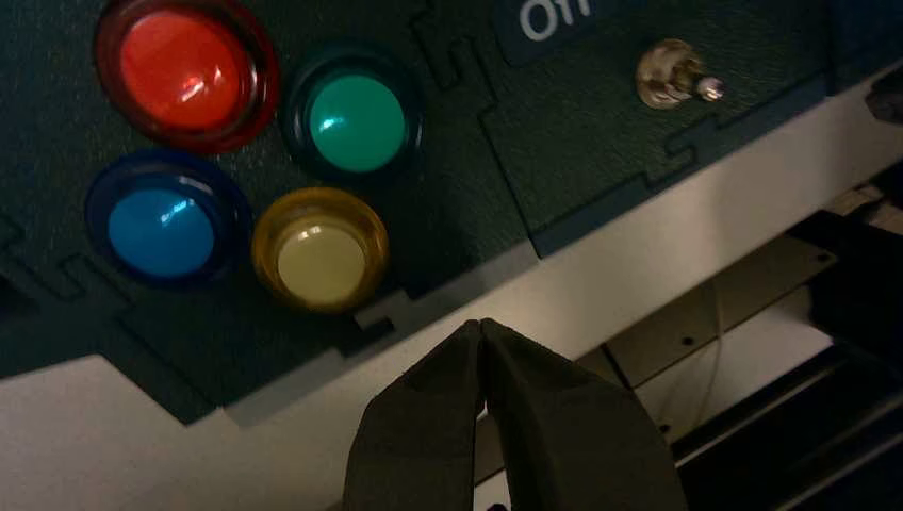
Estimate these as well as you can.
### How wide should I open the fingers to get around the yellow button near (322,263) (mm)? Digits only.
33

### Camera-to-blue button near (162,233) range (mm)? Digits only.
99

### distance from the blue button near (162,233) to the yellow button near (322,263) (mm)? Digits only.
34

